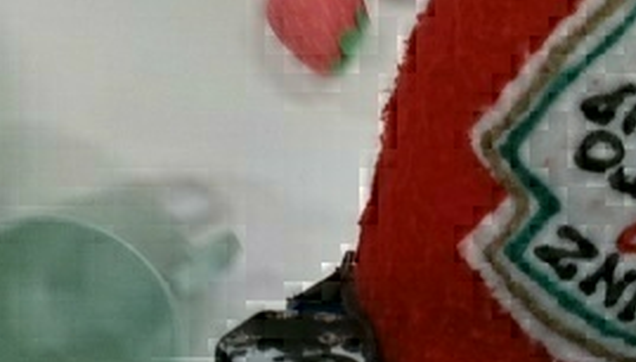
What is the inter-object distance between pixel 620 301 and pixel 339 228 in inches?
10.73

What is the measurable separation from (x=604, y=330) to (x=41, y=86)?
34.1 cm

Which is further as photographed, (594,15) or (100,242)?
(100,242)

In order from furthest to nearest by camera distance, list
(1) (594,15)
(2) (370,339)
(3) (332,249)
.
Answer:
(3) (332,249)
(2) (370,339)
(1) (594,15)

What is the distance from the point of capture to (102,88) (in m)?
0.382

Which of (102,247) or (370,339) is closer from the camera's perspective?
(370,339)

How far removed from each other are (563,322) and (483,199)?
0.075 feet

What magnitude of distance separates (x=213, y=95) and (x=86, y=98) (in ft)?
0.218

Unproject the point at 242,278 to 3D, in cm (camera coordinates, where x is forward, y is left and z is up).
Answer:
(37.8, 3.9, -5.0)

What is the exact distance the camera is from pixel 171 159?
380 mm

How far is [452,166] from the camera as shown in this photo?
104 mm

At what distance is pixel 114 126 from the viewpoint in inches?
15.07

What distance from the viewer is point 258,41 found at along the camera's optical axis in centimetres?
38.0

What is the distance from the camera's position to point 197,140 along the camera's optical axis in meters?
0.379

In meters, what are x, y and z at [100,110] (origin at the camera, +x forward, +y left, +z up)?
(0.383, 0.113, 0.037)

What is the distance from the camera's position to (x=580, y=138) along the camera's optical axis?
9.2 centimetres

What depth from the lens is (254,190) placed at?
1.234 ft

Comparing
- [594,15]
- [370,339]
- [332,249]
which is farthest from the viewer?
[332,249]

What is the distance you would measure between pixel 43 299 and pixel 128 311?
0.044 meters

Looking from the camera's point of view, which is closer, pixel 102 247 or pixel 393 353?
pixel 393 353

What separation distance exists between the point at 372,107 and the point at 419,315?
0.269 m

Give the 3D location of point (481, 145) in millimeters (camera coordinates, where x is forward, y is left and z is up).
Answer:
(99, -22, 5)

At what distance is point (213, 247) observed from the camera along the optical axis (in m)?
0.379
